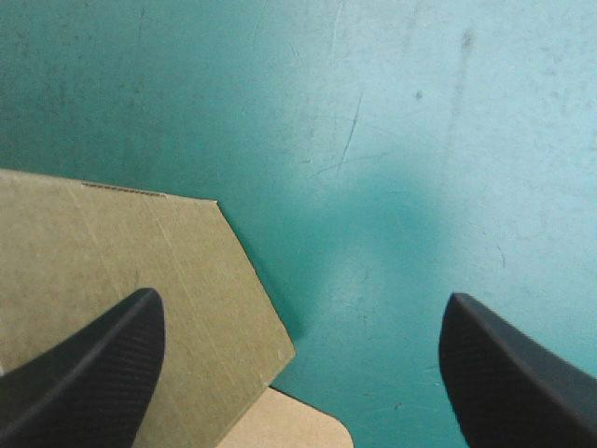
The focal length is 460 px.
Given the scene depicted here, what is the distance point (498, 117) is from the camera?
0.823 feet

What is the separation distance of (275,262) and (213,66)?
0.413ft

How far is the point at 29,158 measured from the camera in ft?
1.03

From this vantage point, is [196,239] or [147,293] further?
[196,239]

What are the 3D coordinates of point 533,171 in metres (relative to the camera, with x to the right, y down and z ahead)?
(0.126, -0.017, 0.249)

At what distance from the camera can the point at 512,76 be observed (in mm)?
248

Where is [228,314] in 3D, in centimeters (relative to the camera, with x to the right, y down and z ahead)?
(-3.3, 5.3, 22.0)

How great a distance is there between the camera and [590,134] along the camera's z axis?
9.54 inches

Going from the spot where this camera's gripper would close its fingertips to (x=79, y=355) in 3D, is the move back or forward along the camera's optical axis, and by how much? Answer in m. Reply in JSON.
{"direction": "back", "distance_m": 0.037}

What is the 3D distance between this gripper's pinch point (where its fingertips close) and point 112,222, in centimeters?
9.0

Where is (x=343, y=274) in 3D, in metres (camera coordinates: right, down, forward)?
(0.027, 0.043, 0.275)

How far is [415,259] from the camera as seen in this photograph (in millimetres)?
266

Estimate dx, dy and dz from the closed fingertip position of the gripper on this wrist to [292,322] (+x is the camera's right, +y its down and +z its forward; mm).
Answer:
(-5, 42, 161)

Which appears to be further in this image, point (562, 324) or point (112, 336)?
point (562, 324)

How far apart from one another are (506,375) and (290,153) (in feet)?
0.67

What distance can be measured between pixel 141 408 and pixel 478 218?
206 millimetres

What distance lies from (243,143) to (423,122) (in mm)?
106

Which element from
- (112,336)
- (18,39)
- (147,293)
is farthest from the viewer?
(18,39)

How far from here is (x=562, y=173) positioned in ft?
0.81

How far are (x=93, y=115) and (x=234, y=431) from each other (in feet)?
0.73

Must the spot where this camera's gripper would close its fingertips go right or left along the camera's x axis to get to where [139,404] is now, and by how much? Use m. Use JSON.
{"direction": "left", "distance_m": 0.038}

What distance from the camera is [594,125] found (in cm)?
24.2

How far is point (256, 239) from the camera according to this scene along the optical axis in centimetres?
28.5

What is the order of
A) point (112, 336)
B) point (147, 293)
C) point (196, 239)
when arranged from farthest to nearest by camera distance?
point (196, 239) > point (147, 293) > point (112, 336)

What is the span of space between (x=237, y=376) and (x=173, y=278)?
0.05 m

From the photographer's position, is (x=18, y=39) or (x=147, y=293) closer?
(x=147, y=293)

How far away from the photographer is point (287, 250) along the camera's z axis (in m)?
0.28
